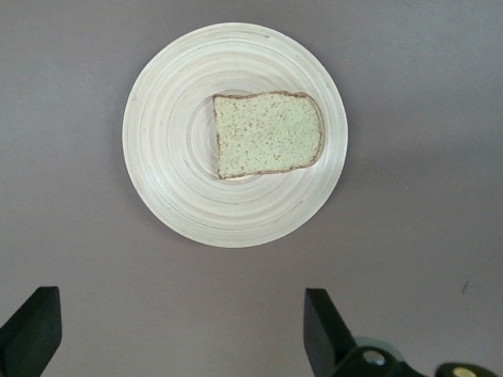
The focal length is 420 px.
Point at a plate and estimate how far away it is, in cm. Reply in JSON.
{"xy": [222, 58], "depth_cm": 56.1}
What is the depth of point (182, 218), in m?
0.592
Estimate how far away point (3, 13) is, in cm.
58.6
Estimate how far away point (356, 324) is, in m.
0.628
